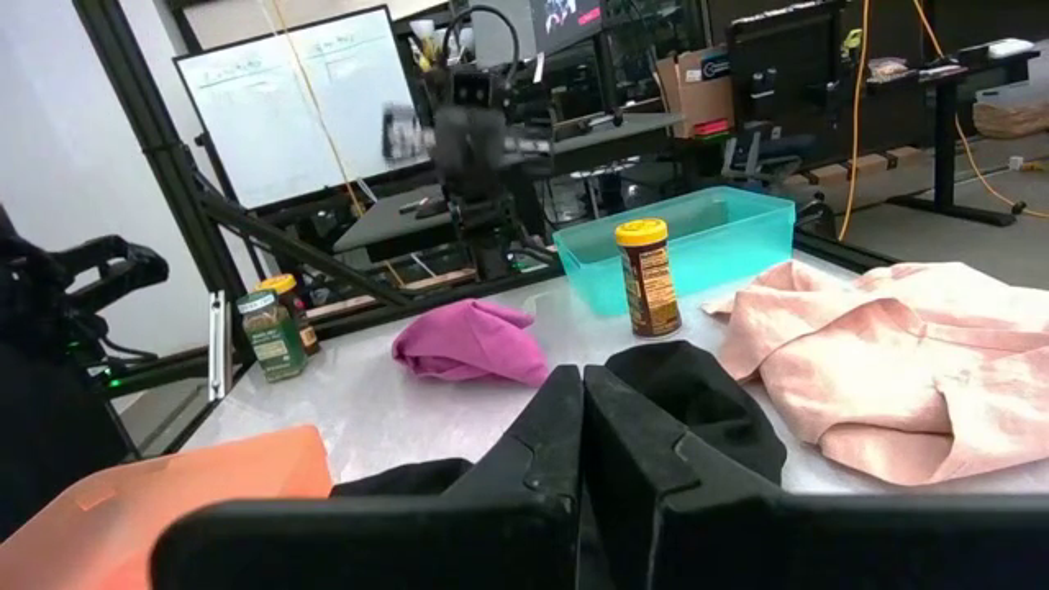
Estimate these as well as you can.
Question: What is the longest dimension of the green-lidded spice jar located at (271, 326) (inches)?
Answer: ~4.4 inches.

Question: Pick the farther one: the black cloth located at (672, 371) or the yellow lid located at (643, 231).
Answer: The yellow lid.

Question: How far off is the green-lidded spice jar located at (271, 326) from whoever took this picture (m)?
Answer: ~0.639 metres.

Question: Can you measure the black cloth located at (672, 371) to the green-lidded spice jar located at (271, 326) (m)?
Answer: ~0.503 metres.

